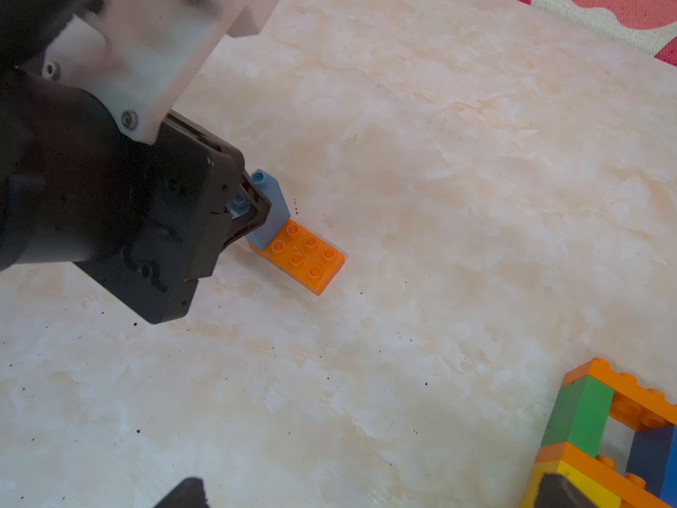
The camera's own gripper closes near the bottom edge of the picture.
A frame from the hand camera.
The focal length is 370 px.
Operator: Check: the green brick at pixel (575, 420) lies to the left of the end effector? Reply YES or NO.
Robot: NO.
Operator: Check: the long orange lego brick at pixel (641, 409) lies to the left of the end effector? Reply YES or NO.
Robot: NO.
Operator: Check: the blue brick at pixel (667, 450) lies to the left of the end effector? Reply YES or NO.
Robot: NO.
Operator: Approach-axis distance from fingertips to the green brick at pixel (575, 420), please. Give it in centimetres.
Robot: 8.7
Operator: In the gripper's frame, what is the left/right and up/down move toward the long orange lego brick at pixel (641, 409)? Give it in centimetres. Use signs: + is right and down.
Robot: (15.4, 6.2)
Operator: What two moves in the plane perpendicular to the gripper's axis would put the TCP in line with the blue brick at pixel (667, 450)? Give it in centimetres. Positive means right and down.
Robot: (15.8, 7.1)
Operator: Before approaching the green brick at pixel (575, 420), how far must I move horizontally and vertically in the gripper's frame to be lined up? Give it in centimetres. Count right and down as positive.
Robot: (11.1, 6.0)
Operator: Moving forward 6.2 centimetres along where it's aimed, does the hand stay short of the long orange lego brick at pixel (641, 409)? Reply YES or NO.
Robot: YES.
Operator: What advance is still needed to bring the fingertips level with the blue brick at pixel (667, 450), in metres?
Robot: 0.078
